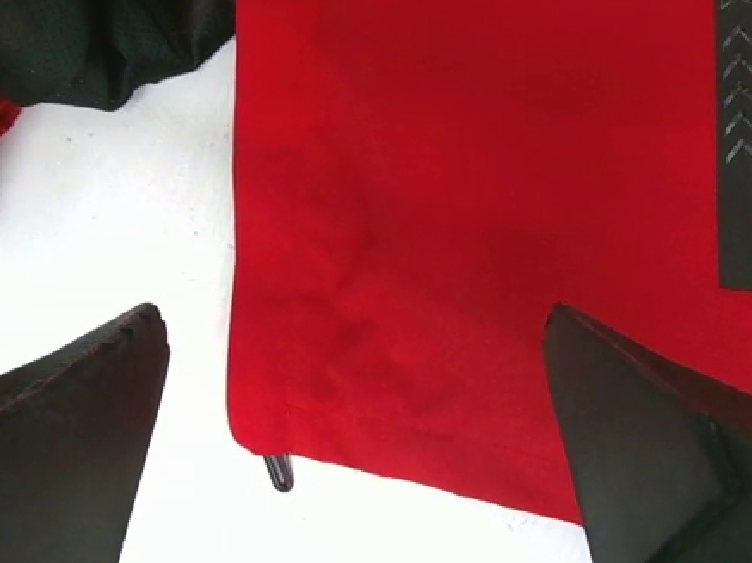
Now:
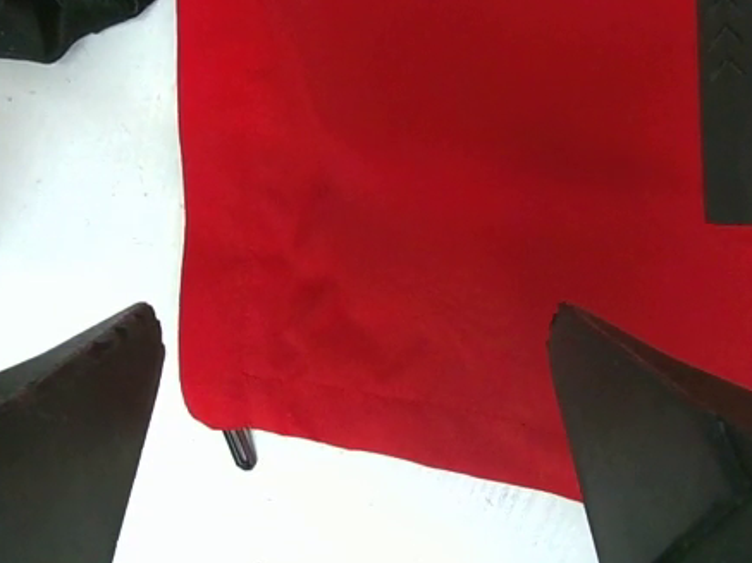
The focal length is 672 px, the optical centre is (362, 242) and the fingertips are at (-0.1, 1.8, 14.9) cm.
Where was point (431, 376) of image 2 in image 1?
[463, 413]
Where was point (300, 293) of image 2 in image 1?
[342, 332]
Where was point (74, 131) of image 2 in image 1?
[130, 172]
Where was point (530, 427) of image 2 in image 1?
[552, 462]
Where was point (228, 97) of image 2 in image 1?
[279, 145]
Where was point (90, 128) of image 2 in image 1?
[145, 169]
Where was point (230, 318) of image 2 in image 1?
[274, 353]
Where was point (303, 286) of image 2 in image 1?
[345, 326]
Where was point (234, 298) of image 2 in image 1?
[279, 334]
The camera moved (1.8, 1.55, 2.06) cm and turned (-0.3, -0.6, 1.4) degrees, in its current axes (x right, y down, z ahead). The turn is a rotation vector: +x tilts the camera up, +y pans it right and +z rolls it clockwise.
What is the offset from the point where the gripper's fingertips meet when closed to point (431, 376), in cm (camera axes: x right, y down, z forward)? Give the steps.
In image 1: (463, 413)
Lens distortion: small
Without the rotation = (463, 413) rotated by (0.3, 0.6, -1.4) degrees = (474, 407)
Parallax in x = 474 − 431 = 43 px
Pixels from centre = 474 − 362 = 112 px
Depth = (focal length × move right − pixels from centre × move ahead) / parallax = (672 × 1.8 − 112 × 2.06) / 43 = (1209.6 − 230.72) / 43 = 978.88 / 43 = 22.8 cm
Right of the camera = (x − centre x) × depth / focal length = (431 − 362) × 22.8 / 672 = 2.3 cm
Down from the camera = (y − centre y) × depth / focal length = (376 − 242) × 22.8 / 672 = 4.5 cm
Offset = (right, down, depth) − fingertips = (2.3, 4.5, 22.8) − (-0.1, 1.8, 14.9) = (2.4, 2.7, 7.9) cm
If I closed now, would that point be between the fingertips? no
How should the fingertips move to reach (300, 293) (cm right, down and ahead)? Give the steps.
In image 1: (342, 332)
Lens distortion: small
Without the rotation = (342, 332) rotated by (0.3, 0.6, -1.4) degrees = (351, 329)
Parallax in x = 351 − 300 = 51 px
Pixels from centre = 351 − 362 = -11 px
Depth = (focal length × move right − pixels from centre × move ahead) / parallax = (672 × 1.8 − (-11) × 2.06) / 51 = (1209.6 − (-22.66)) / 51 = 1232.26 / 51 = 24.2 cm
Right of the camera = (x − centre x) × depth / focal length = (300 − 362) × 24.2 / 672 = -2.2 cm
Down from the camera = (y − centre y) × depth / focal length = (293 − 242) × 24.2 / 672 = 1.8 cm
Offset = (right, down, depth) − fingertips = (-2.2, 1.8, 24.2) − (-0.1, 1.8, 14.9) = (-2.1, 0.0, 9.3) cm
If I closed now, would that point be between the fingertips? no
